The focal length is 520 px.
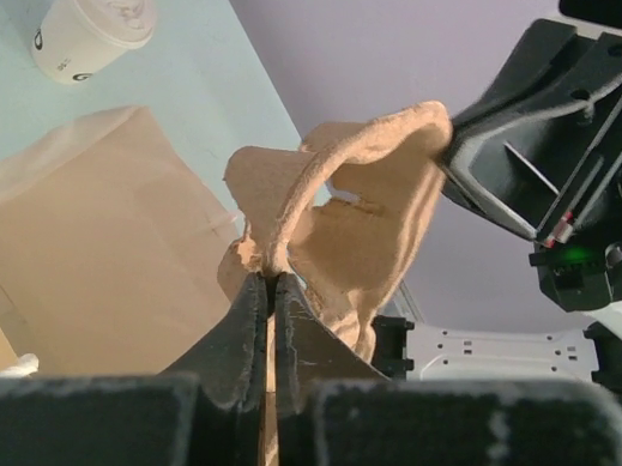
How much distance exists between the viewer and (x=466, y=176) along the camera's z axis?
20.6 cm

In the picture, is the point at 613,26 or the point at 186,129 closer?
the point at 613,26

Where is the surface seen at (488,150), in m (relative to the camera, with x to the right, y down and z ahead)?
(0.071, -0.033, 0.210)

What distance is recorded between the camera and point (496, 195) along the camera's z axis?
23.5 centimetres

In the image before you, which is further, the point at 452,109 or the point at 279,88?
the point at 279,88

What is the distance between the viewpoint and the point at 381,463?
0.03 metres

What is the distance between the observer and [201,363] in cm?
8.2

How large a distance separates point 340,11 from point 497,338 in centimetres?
52.5

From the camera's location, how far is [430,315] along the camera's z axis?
957 millimetres

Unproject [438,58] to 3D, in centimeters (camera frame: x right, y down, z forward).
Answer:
(18.3, -25.5, 75.5)

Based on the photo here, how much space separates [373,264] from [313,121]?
704mm

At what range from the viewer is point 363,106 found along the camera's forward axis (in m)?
0.84

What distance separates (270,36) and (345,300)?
73.9 centimetres

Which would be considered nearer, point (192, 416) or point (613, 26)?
point (192, 416)

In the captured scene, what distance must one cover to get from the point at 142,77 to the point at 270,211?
523 millimetres

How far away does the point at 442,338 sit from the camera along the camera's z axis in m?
0.59

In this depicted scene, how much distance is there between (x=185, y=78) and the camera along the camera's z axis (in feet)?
2.17

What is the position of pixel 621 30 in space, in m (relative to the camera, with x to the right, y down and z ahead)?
(0.157, -0.103, 0.267)

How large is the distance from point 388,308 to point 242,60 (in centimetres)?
46.7

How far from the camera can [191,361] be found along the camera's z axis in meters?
0.08

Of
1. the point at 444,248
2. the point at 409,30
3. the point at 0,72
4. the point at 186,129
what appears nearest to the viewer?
the point at 0,72

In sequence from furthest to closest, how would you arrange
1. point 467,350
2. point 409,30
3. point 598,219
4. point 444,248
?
point 444,248 > point 409,30 > point 467,350 > point 598,219

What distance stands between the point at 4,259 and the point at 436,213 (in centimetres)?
64.6
